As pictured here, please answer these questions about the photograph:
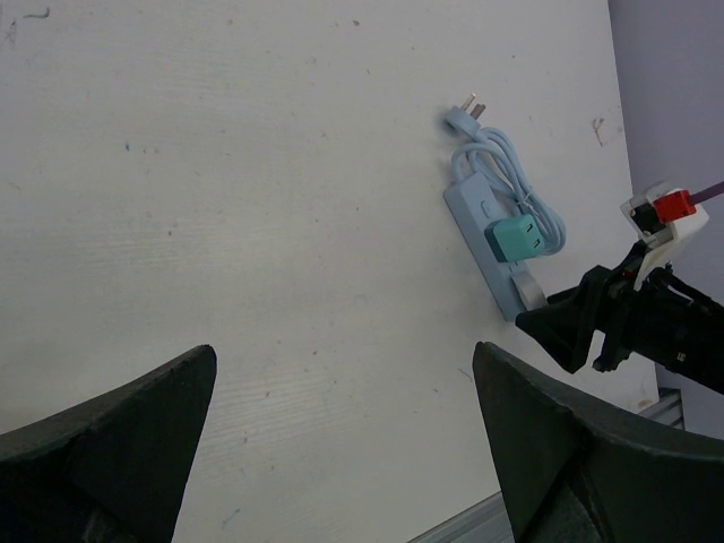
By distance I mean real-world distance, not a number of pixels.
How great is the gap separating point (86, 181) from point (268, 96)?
15.3 centimetres

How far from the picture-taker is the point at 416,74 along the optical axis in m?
0.457

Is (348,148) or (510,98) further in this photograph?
(510,98)

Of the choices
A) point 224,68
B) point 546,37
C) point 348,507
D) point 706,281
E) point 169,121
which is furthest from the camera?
point 706,281

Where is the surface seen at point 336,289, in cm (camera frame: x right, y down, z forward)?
(-2.8, 1.2, 38.0)

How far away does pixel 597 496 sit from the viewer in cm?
7.3

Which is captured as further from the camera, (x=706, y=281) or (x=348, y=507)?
(x=706, y=281)

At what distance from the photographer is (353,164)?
0.402 metres

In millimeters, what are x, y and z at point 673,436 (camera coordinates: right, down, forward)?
(51, 27, 73)

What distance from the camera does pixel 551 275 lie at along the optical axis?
56.7 cm

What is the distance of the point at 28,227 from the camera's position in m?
0.261

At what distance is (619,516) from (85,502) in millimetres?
89

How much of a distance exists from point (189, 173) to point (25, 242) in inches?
4.29

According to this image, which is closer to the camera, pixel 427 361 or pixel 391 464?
pixel 391 464

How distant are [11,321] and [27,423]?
0.060 metres

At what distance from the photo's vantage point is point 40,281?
0.861 ft

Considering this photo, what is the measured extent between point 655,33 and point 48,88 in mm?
871

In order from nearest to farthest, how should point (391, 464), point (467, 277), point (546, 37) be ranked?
point (391, 464) < point (467, 277) < point (546, 37)

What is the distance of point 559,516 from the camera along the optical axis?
87 mm

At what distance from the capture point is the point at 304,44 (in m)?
0.383

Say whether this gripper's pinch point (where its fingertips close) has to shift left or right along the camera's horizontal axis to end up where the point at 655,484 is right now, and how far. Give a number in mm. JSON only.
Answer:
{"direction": "right", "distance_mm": 47}

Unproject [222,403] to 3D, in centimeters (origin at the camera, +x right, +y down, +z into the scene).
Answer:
(-10.6, 9.2, 31.7)

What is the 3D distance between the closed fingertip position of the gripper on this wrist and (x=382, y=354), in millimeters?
260

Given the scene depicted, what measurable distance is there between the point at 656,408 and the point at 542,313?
467 millimetres

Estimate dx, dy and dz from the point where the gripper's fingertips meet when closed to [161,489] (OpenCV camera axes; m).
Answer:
(-0.042, 0.027, -0.043)

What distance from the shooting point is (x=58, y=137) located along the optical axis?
27.3cm

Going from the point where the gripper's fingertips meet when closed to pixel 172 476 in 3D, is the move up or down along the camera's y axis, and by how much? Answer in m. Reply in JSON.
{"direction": "down", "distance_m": 0.027}
